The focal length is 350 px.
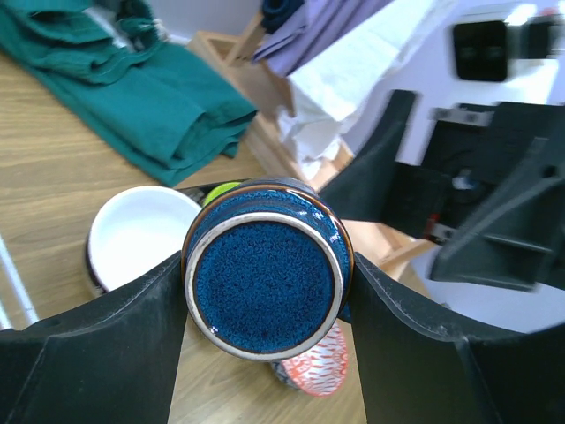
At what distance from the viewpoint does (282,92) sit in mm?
771

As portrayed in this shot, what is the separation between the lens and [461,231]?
0.161 meters

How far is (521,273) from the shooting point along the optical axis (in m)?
0.186

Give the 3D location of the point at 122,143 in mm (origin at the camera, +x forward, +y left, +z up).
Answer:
(431, 204, 91)

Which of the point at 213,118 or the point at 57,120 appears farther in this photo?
the point at 213,118

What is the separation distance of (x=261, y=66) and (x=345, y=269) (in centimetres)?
76.0

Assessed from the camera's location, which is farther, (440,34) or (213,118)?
(440,34)

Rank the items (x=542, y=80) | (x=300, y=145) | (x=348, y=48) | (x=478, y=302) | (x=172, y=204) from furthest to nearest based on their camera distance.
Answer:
1. (x=478, y=302)
2. (x=300, y=145)
3. (x=348, y=48)
4. (x=172, y=204)
5. (x=542, y=80)

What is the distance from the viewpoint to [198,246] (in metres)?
0.107

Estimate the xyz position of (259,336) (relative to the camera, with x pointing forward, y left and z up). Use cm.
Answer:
(11.3, 0.8, -3.9)

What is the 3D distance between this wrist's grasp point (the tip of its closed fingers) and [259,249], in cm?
4.2

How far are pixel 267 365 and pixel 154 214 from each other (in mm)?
231

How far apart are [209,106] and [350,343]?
1.374ft

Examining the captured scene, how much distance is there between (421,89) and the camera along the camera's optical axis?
0.736 meters

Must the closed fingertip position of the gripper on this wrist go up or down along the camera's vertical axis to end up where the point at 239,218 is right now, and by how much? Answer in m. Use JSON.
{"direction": "up", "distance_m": 0.018}

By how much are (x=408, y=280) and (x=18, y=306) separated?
2.281ft

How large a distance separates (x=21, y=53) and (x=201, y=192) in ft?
0.820

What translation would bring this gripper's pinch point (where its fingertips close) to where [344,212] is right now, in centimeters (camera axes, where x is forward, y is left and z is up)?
(9.2, -4.8, 2.1)

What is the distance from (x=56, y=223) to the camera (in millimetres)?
347

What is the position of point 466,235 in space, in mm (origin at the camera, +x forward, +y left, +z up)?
(159, -84, -9)

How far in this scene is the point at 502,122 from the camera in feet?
0.686

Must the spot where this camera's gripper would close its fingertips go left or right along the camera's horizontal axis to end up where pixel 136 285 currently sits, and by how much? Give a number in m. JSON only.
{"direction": "left", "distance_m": 0.038}

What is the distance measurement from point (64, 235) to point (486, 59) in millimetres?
394

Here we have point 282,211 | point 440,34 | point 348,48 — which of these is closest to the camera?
point 282,211

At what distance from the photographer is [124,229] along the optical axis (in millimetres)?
316

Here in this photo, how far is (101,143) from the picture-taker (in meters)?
0.426

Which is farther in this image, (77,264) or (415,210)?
(77,264)
